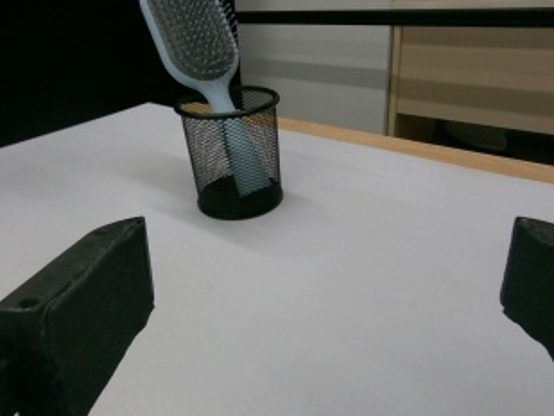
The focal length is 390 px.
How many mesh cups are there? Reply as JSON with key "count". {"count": 1}
Please give distance of the light blue hairbrush at (192, 42) from the spot at (309, 74). [inches] 55.1
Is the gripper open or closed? The gripper is open.
Is the spot at (298, 86) nearer the camera than the light blue hairbrush at (192, 42) is? Write 1 for yes and 0 for no. 0
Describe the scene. A light blue hairbrush stands handle-down in a black mesh cup on a white surface. Two dark gripper fingers reach in from the left and right edges. Behind the surface are a dark area on the left and pale and wooden panels on the right.
ok so the spot at (380, 156) and the spot at (309, 74), which one is further away from the camera in this shot spot at (309, 74)
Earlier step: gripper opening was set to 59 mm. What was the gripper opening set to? The gripper opening was set to 59 mm.
